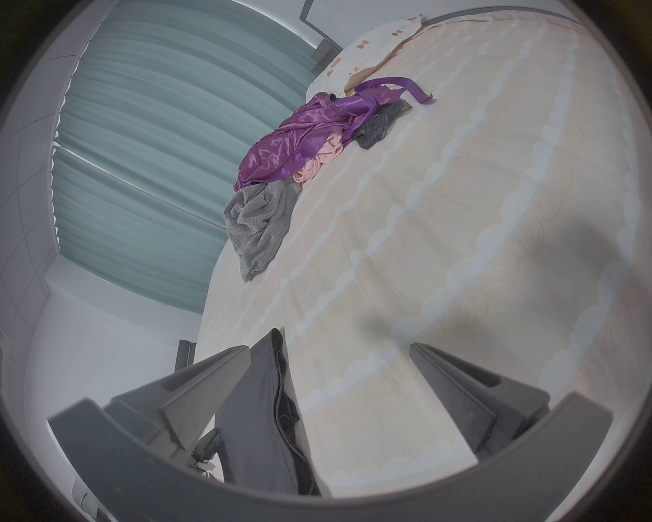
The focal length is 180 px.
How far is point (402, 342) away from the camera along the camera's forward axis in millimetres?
105

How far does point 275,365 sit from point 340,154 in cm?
34.1

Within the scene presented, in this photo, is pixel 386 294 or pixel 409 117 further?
pixel 409 117

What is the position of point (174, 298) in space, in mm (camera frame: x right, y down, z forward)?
(-2094, 510, 1937)

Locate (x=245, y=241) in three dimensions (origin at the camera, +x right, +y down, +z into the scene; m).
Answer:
(-0.159, -0.039, 0.328)

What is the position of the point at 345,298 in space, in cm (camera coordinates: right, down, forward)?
(1.8, 3.3, 15.8)

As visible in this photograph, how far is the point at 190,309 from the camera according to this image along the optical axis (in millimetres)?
2159

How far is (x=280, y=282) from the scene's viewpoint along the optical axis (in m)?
0.268

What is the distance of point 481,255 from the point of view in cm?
8.5

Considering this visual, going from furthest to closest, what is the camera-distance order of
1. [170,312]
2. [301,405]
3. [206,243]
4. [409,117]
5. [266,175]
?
[170,312] > [206,243] > [266,175] > [409,117] > [301,405]

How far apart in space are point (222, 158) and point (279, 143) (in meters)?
1.250

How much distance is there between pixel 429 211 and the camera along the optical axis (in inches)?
4.87

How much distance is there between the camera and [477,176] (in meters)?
0.097

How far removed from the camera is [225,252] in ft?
3.719

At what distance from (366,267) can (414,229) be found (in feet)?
0.168

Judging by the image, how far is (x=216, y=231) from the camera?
5.053 feet

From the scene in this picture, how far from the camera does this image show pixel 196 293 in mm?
1989

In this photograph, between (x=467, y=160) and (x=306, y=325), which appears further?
(x=306, y=325)

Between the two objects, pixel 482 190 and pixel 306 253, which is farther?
pixel 306 253

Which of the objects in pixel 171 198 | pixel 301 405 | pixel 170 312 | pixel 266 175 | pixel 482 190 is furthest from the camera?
pixel 170 312

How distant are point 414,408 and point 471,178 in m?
0.163

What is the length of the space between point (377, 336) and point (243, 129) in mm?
1561

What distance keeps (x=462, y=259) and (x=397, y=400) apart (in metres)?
0.099
